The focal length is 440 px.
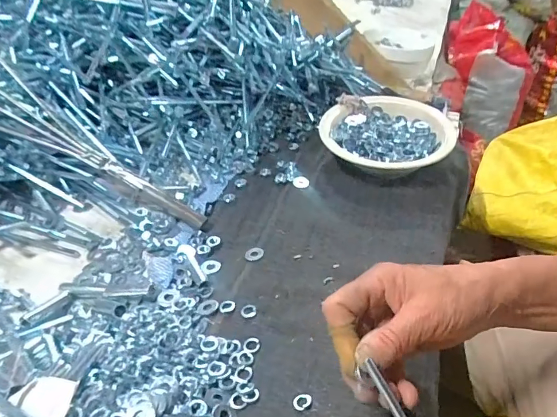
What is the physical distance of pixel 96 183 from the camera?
0.556 metres

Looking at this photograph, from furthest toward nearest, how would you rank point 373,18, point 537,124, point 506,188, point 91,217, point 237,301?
point 373,18 → point 537,124 → point 506,188 → point 91,217 → point 237,301

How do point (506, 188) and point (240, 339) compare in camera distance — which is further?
point (506, 188)

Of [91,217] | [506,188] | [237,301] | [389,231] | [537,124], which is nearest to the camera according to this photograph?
[237,301]

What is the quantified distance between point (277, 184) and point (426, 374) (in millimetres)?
298

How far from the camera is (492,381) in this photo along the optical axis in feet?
1.465

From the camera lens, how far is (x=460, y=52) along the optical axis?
1045mm

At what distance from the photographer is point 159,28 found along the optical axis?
2.017 feet

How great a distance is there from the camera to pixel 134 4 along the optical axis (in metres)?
0.609

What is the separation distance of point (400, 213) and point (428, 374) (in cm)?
20.8

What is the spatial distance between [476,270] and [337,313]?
101 millimetres

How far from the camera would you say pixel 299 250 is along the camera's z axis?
1.515 ft

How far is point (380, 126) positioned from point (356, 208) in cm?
15.5

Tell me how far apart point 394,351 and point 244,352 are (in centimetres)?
14.6

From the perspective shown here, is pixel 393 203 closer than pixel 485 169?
Yes

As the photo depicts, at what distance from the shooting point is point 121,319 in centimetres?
38.2

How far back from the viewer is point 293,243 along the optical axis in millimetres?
469

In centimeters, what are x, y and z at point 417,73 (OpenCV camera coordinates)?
(25.2, -24.1, 76.9)

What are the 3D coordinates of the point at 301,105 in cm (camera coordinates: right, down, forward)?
(4.0, -15.0, 66.7)

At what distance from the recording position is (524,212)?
658 mm

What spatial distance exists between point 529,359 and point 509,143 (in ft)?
1.656

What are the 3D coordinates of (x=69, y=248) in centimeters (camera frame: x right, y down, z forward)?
(-20.1, 4.3, 48.7)

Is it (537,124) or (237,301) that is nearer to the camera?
(237,301)
